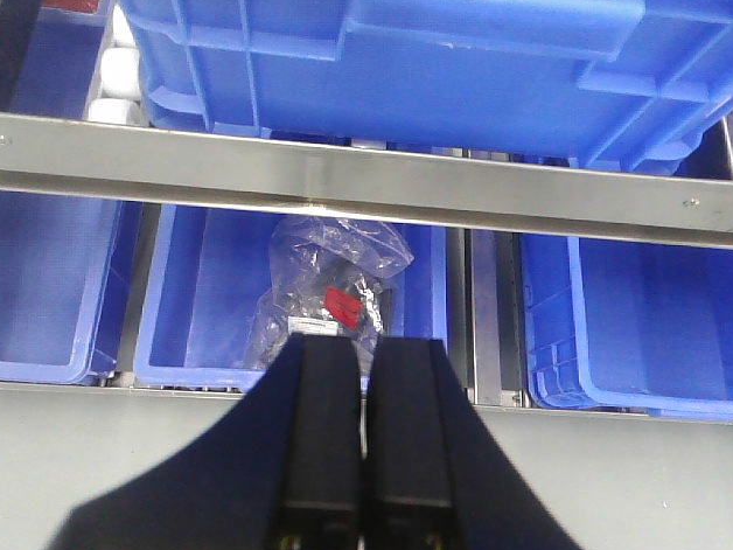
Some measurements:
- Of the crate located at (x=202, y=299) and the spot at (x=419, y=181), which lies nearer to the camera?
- The spot at (x=419, y=181).
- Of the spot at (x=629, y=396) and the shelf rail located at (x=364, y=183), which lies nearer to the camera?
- The shelf rail located at (x=364, y=183).
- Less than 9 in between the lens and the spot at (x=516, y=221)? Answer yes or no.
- No.
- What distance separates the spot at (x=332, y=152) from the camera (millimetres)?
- 305 mm.
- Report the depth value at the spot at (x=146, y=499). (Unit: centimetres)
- 6.7 cm.
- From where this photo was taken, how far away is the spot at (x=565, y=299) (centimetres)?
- 77.0 cm.
